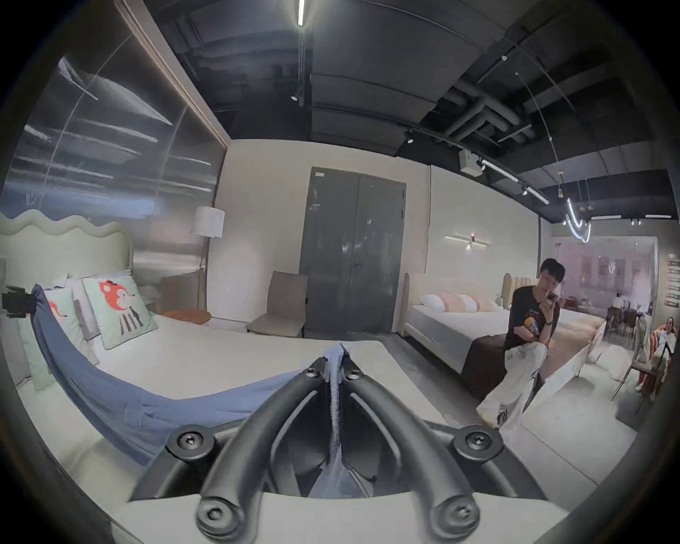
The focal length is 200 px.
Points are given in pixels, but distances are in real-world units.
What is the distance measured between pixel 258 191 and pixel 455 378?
10.769 ft

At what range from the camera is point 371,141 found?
2.45 meters

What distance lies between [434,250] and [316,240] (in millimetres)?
1804

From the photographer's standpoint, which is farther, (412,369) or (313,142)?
(313,142)

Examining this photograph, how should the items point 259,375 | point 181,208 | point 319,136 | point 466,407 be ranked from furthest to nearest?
point 319,136 → point 181,208 → point 466,407 → point 259,375

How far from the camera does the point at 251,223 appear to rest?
2551 mm

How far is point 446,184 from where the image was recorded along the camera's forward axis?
2873 millimetres

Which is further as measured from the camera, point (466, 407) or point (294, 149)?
point (294, 149)

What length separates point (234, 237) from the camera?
8.279 ft

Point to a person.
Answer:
[529,331]

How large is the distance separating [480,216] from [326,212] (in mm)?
2775

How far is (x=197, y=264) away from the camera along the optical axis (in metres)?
2.20

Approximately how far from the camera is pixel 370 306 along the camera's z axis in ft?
9.44

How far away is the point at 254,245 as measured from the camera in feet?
8.44

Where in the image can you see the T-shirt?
[154,398]

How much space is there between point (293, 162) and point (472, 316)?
3.18m

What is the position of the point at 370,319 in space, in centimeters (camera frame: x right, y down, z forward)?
(44.5, 68.9, 289.4)

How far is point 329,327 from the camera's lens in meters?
2.81

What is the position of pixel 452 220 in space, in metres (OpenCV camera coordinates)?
(1.863, -0.866, 2.929)
